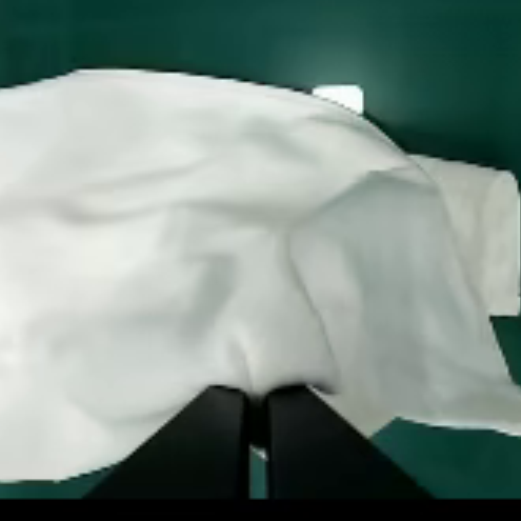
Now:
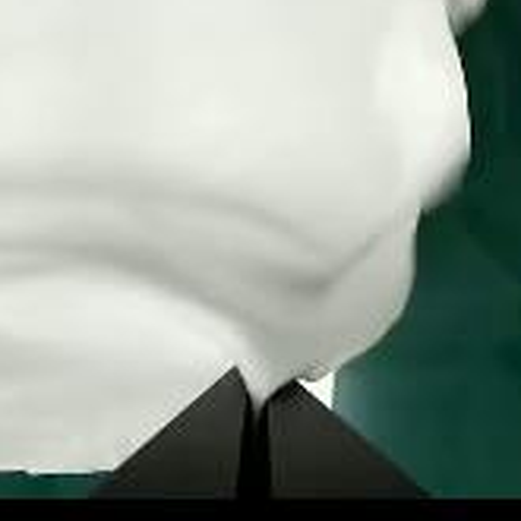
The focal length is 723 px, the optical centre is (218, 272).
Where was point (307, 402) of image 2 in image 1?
on the gripper
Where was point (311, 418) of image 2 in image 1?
on the gripper
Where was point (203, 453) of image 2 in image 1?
on the gripper
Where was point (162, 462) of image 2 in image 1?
on the gripper
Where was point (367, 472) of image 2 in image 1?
on the gripper
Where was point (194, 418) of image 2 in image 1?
on the gripper
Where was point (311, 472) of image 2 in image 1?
on the gripper
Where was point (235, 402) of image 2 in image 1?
on the gripper
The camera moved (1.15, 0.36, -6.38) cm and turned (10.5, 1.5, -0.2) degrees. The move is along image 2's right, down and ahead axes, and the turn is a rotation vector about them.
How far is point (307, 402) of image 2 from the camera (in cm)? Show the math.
In image 1: it moves with the camera, so can't triangulate
Depth: about 13.8 cm
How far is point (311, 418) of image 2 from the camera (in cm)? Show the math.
In image 1: it moves with the camera, so can't triangulate
Depth: about 13.1 cm
